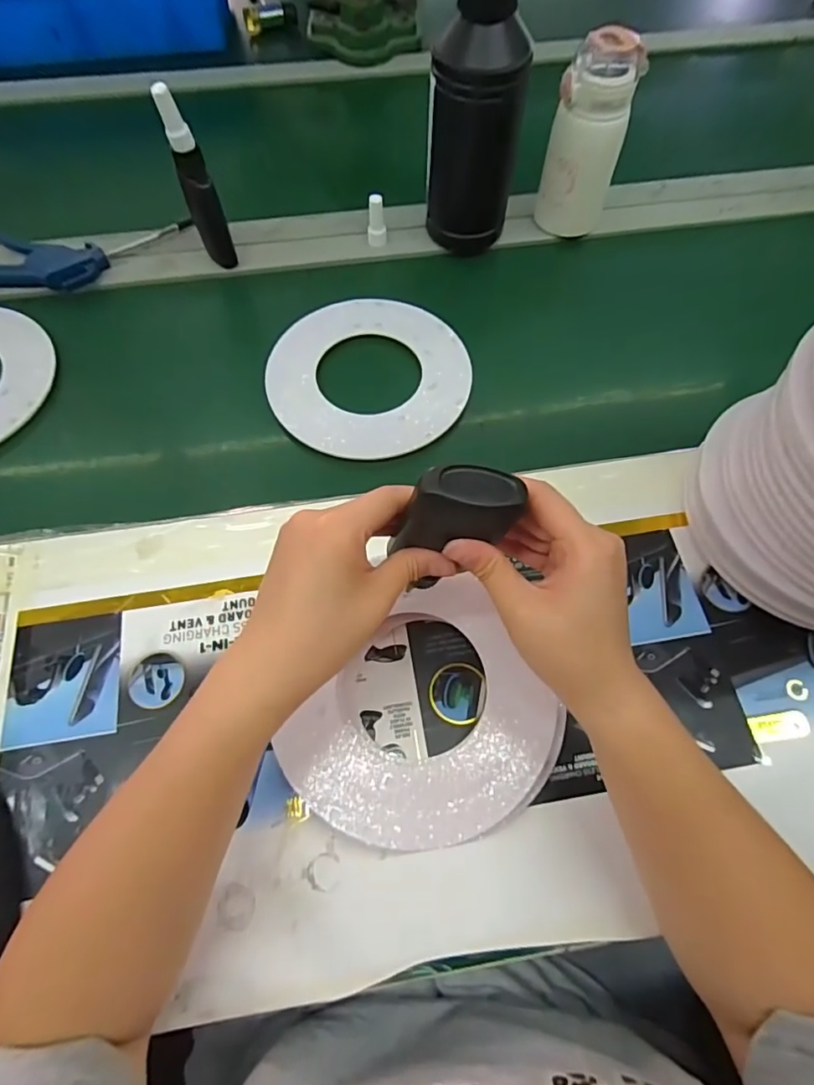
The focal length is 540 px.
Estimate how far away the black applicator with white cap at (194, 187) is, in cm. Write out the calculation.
Opposite edges: (162, 82), (226, 269)
Actual size ≈ 19.1 cm
Apparent size = √((226 − 162)² + (269 − 82)²) = 198 px
Distance = focal length × actual size / apparent size = 540 × 19.1 / 198 = 52.1 cm
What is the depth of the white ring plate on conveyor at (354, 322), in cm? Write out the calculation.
Opposite edges: (264, 379), (472, 379)
Actual size ≈ 20.1 cm
Apparent size = 472 − 264 = 208 px
Distance = focal length × actual size / apparent size = 540 × 20.1 / 208 = 52.2 cm
